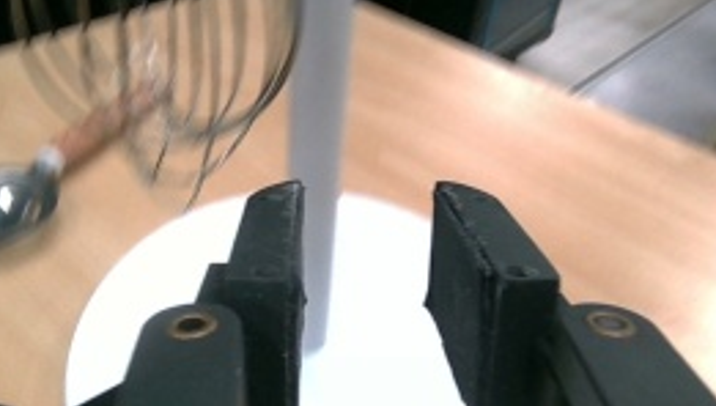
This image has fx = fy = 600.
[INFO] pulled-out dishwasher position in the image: not found
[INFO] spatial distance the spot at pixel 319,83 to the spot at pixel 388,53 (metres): 0.359
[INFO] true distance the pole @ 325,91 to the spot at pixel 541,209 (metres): 0.231
